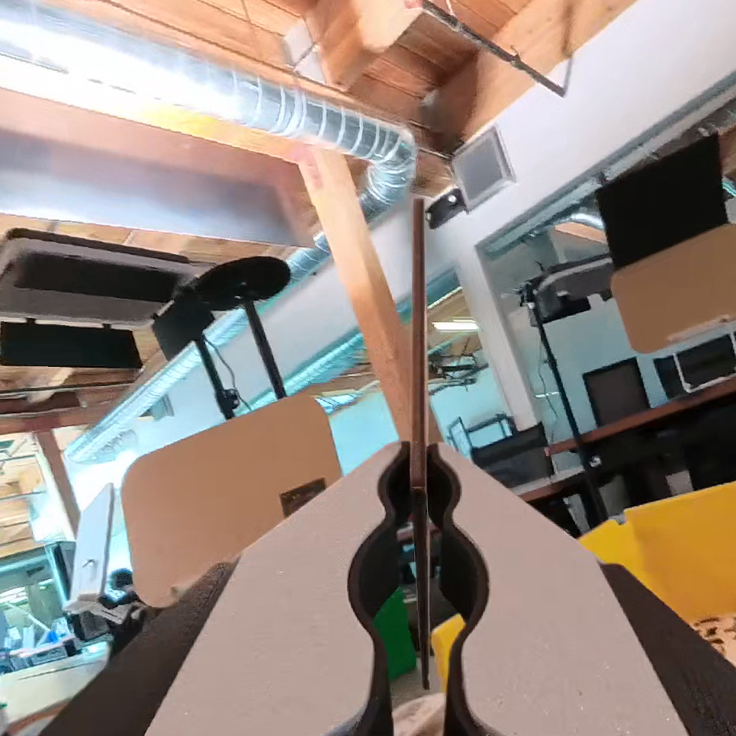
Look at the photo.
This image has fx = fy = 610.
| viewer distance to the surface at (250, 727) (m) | 0.06 |
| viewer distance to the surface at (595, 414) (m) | 2.71 |
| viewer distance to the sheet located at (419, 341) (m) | 0.15 |
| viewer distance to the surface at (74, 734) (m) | 0.07 |
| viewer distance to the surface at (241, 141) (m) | 3.56 |
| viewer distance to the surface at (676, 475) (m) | 3.91 |
